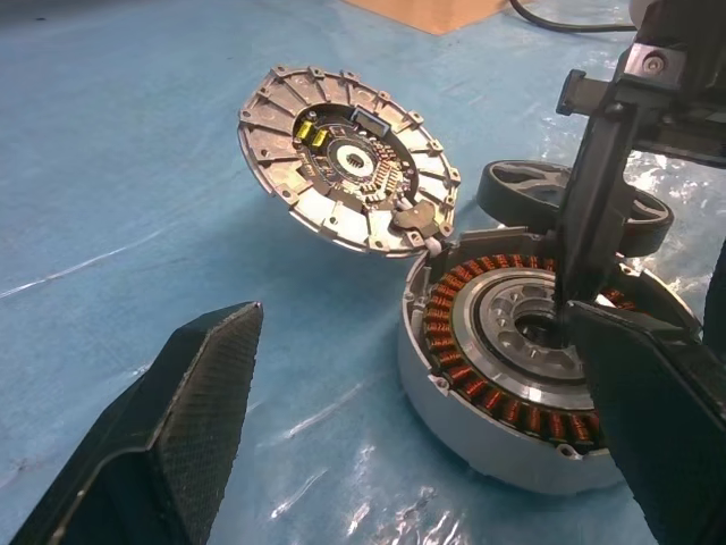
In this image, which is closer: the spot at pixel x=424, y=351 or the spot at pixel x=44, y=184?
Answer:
the spot at pixel x=424, y=351
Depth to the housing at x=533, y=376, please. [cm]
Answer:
13.0 centimetres
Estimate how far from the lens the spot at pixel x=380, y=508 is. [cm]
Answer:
13.4 centimetres
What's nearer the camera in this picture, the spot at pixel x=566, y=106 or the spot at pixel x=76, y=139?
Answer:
the spot at pixel x=566, y=106
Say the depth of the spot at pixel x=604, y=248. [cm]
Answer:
12.8 centimetres
